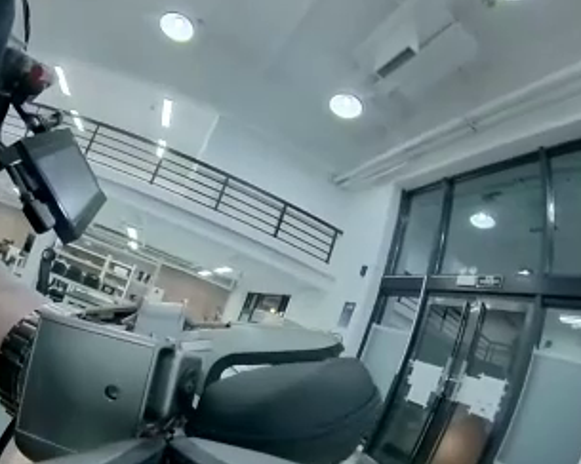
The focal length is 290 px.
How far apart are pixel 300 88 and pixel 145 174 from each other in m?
3.115

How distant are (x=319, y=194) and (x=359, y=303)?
7.546 ft

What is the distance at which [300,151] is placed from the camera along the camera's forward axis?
622.6 cm

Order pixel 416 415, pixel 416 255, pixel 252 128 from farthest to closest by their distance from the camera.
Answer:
pixel 252 128 > pixel 416 255 > pixel 416 415

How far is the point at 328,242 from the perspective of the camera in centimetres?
593.2

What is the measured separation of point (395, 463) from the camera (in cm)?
310.4

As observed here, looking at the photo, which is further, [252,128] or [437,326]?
[252,128]

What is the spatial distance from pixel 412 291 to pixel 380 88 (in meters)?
3.010

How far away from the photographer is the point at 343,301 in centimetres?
511.4

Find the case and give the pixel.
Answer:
[301,402]

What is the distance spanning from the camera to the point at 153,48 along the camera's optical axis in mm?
4542

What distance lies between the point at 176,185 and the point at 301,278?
9.300 feet

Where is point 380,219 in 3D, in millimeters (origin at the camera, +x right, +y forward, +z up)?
(1538, 5321, 231)

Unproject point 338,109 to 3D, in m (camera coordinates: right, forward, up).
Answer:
(0.791, 4.683, 1.874)

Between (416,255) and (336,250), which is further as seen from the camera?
(336,250)

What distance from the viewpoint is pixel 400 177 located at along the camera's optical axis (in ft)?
17.230

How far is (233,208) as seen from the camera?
5048 millimetres

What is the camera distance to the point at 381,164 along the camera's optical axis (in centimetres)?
531.1
